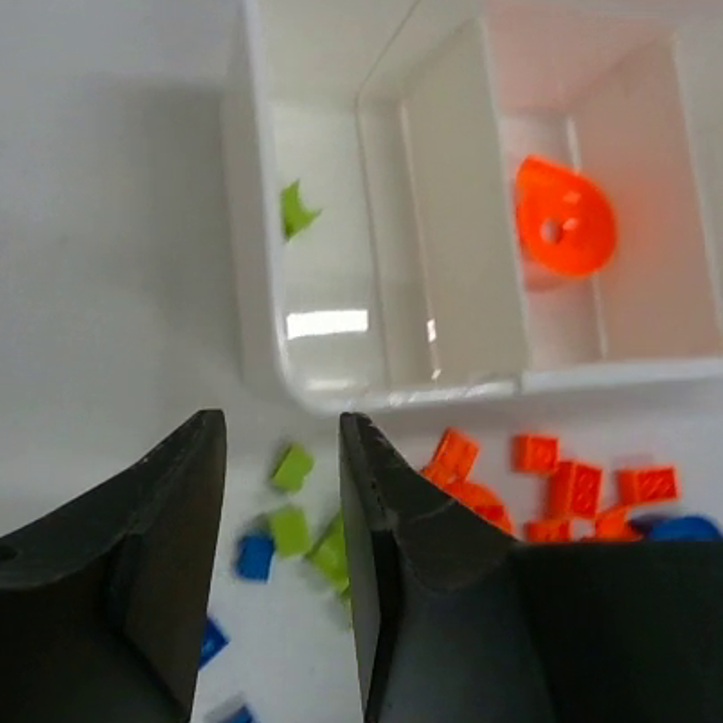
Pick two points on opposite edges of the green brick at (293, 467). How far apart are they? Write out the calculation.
True span ~ 1.7 cm
Endpoints: (282, 490), (303, 451)
Span in pixels = sqrt((303 - 282)**2 + (490 - 451)**2) = 44 px
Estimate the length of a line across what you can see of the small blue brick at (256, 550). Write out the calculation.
True span ~ 1.7 cm
Endpoints: (250, 580), (260, 532)
Span in pixels = sqrt((260 - 250)**2 + (580 - 532)**2) = 49 px
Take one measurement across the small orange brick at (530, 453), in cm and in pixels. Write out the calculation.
True span ~ 2.1 cm
Endpoints: (511, 453), (558, 453)
Span in pixels = 558 - 511 = 47 px
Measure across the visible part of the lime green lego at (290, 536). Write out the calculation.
True span ~ 1.7 cm
Endpoints: (283, 507), (295, 554)
Span in pixels = sqrt((295 - 283)**2 + (554 - 507)**2) = 49 px
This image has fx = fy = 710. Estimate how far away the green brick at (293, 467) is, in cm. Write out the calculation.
Distance = focal length * true span / span in pixels = 710 * 1.7 / 44 = 27.4 cm
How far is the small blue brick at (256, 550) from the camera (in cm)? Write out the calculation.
Distance = focal length * true span / span in pixels = 710 * 1.7 / 49 = 24.6 cm
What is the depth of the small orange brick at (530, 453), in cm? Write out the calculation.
Distance = focal length * true span / span in pixels = 710 * 2.1 / 47 = 31.7 cm
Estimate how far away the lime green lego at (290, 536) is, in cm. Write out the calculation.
Distance = focal length * true span / span in pixels = 710 * 1.7 / 49 = 24.6 cm
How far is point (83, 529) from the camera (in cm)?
8.5
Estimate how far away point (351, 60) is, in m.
0.27
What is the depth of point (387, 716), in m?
0.08
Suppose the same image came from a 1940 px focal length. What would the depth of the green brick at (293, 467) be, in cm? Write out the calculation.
Distance = focal length * true span / span in pixels = 1940 * 1.7 / 44 = 75.0 cm
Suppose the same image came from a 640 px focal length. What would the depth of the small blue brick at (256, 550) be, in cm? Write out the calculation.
Distance = focal length * true span / span in pixels = 640 * 1.7 / 49 = 22.2 cm
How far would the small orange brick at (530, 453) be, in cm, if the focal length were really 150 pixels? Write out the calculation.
Distance = focal length * true span / span in pixels = 150 * 2.1 / 47 = 6.7 cm
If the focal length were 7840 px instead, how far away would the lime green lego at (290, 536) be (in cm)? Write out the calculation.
Distance = focal length * true span / span in pixels = 7840 * 1.7 / 49 = 272.0 cm
